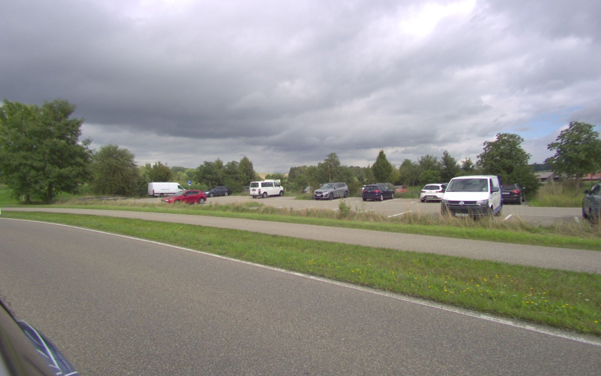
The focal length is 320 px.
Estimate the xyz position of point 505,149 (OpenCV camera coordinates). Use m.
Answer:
(16.62, -3.02, 25.98)

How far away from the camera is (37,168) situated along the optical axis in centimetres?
3125

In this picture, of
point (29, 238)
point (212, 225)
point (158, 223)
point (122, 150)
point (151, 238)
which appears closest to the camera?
point (151, 238)

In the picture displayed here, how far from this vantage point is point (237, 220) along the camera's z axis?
639 inches

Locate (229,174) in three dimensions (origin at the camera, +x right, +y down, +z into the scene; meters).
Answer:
(-11.50, -2.12, 51.02)

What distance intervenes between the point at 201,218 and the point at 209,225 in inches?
120

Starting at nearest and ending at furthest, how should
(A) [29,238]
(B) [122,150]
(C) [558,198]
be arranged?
(A) [29,238]
(C) [558,198]
(B) [122,150]

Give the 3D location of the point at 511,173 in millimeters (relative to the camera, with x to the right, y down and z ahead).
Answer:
(17428, -1152, 26405)

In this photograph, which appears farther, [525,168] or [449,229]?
[525,168]

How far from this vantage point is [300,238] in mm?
10479

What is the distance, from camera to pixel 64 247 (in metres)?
8.37

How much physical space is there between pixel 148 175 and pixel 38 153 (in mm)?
29098

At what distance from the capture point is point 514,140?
85.7ft

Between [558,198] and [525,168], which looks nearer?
[558,198]

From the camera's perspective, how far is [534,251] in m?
7.85

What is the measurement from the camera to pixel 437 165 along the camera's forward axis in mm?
54794

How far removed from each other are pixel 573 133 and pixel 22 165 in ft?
152

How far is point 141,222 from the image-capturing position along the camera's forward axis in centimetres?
1639

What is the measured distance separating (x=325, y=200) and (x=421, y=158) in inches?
1272

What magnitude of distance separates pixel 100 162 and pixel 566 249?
54.5 m

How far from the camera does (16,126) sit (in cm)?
3296

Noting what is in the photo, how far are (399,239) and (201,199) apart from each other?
25.1 m
